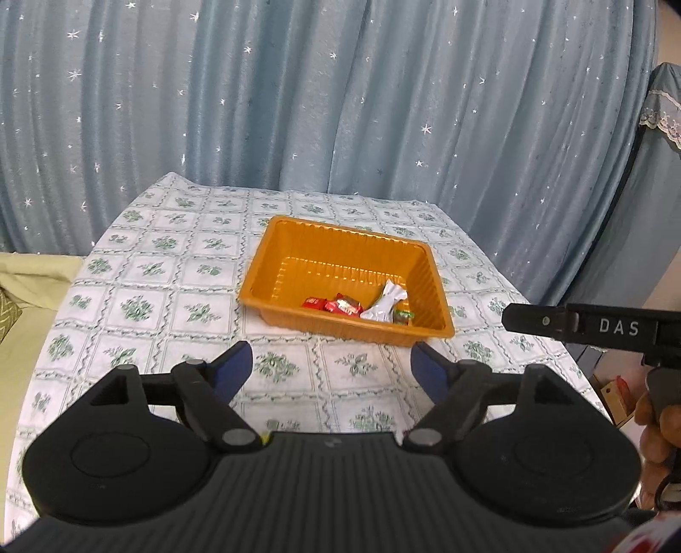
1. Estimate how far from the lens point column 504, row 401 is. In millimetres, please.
81 mm
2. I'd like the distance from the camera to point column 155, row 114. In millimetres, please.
642 mm
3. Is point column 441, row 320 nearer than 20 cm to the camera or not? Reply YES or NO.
NO
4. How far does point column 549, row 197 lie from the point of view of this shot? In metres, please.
1.083 m
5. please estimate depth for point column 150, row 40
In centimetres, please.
51.4 cm
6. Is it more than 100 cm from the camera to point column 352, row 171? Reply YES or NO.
NO
